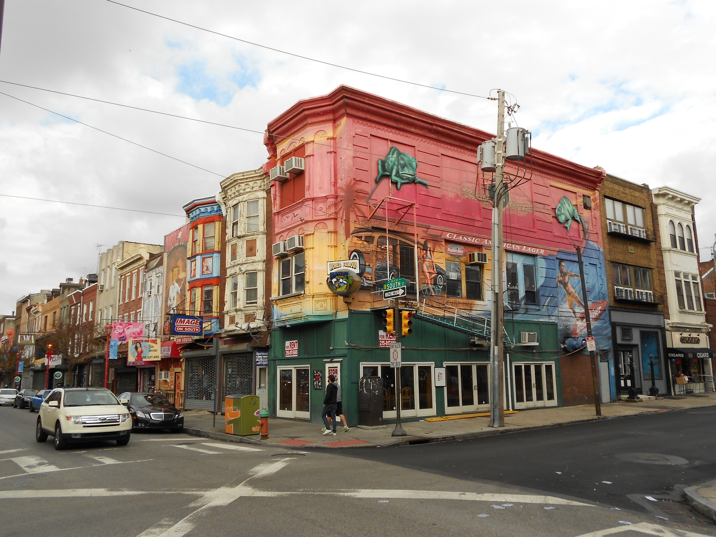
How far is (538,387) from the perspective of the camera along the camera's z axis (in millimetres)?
25141

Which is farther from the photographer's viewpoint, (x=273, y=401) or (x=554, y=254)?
(x=554, y=254)

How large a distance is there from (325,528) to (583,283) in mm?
18627

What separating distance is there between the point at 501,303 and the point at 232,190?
15.1 metres

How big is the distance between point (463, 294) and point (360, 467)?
13.8 metres

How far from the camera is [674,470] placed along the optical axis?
10477mm

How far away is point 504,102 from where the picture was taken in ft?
64.0

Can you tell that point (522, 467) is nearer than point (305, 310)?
Yes

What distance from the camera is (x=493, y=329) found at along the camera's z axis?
18703 millimetres

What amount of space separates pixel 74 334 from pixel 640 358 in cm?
4082

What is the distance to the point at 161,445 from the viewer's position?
596 inches

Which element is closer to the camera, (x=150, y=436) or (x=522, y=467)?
(x=522, y=467)

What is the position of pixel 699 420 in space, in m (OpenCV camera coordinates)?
(12.00, 5.32, 19.12)

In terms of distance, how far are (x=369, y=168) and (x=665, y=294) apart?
22.1 meters

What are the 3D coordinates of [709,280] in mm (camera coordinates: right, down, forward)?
(31927, 1120, 49406)

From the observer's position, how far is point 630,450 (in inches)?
500

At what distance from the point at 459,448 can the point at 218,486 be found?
700 cm

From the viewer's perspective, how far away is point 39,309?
65.8 metres

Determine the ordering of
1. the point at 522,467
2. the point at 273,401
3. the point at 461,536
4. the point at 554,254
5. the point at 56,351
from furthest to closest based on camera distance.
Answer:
the point at 56,351 > the point at 554,254 > the point at 273,401 > the point at 522,467 > the point at 461,536

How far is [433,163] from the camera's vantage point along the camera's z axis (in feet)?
77.0

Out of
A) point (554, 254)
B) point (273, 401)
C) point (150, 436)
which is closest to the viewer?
point (150, 436)

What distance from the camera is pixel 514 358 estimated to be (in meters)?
24.4

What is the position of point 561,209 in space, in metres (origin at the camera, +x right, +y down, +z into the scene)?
(10.54, -3.05, 28.22)
